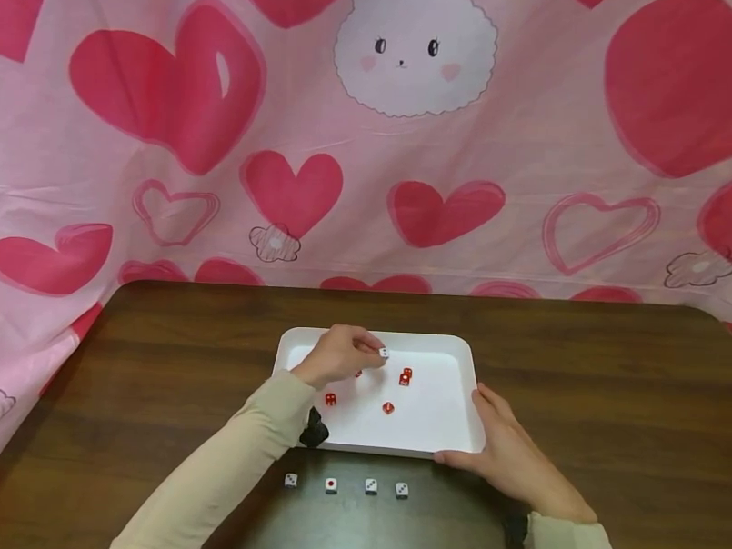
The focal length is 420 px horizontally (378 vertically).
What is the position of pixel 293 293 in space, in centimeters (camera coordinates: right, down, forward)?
(-12.8, 3.7, 73.6)

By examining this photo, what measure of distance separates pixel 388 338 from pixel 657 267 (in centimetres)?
41.4

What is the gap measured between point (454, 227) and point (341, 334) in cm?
24.5

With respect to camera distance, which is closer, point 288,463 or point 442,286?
point 288,463

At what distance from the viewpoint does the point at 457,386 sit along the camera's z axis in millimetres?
599

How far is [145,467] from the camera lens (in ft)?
1.634

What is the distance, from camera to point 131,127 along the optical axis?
0.477 m

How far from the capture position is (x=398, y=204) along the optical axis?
23.21 inches

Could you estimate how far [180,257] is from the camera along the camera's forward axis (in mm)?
709

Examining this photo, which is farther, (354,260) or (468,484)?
(354,260)

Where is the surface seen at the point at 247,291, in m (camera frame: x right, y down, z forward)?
(-0.217, 0.035, 0.756)

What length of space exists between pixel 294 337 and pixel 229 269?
207mm

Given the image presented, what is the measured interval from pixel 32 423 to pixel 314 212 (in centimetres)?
51.8

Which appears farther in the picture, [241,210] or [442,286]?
[442,286]

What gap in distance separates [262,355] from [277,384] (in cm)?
20.7

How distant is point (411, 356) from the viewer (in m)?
0.621

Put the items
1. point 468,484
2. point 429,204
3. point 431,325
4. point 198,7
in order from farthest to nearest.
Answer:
point 431,325 → point 429,204 → point 468,484 → point 198,7

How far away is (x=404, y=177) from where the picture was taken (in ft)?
1.807

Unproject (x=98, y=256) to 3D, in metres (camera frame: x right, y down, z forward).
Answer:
(-0.384, -0.029, 0.565)

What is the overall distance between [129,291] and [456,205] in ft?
1.969

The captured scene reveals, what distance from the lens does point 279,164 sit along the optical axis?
57.6 cm

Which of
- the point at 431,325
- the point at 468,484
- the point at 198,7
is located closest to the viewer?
the point at 198,7

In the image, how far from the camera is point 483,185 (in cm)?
57.1
